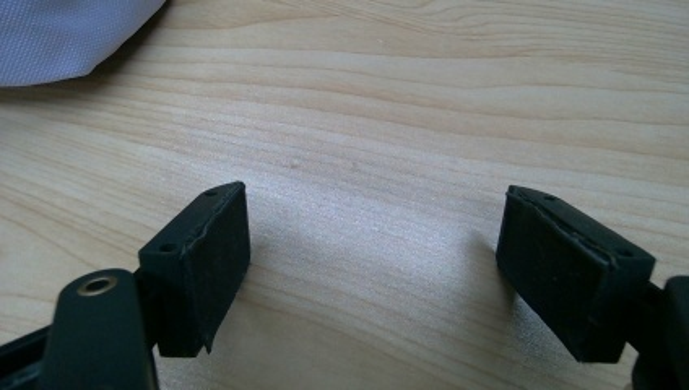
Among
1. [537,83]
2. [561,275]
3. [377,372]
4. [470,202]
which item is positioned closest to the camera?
[561,275]

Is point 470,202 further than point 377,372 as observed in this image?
Yes

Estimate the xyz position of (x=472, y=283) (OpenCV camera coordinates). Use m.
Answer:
(0.036, 0.025, 0.100)

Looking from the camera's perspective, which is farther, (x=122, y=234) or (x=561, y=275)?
(x=122, y=234)

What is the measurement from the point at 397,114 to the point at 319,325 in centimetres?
7.7

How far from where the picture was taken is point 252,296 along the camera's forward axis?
9.8cm

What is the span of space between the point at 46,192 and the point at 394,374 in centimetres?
12.0

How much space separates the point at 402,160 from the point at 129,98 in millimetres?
104

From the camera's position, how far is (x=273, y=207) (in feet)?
0.364

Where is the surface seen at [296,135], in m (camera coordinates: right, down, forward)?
(-0.017, -0.021, 0.124)

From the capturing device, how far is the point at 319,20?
6.04 inches

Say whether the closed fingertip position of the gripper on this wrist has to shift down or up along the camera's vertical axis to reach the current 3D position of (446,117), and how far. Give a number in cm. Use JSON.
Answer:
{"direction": "up", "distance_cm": 3.4}

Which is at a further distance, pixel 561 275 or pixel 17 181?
pixel 17 181

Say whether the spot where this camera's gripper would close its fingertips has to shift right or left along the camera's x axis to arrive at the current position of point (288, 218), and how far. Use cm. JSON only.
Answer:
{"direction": "left", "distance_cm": 2.6}

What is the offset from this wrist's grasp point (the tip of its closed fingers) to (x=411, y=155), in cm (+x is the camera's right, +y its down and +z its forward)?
(1.4, -2.0, 0.8)

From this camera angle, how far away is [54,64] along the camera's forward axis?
115 millimetres

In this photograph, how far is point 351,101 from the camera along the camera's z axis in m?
0.132

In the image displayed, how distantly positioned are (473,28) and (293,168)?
0.334 feet

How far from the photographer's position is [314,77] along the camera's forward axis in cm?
13.7

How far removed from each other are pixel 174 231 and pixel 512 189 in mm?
77

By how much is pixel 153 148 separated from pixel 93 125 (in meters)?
0.026

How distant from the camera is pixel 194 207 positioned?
0.075 metres

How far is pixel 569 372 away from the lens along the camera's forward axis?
0.089 metres

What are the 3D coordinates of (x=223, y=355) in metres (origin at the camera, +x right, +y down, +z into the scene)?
(-0.031, 0.041, 0.091)

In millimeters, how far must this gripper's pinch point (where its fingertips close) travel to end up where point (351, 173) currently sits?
16

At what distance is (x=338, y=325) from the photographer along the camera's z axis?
9.4 cm

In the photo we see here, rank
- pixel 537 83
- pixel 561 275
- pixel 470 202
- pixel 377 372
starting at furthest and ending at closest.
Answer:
pixel 537 83 > pixel 470 202 > pixel 377 372 > pixel 561 275
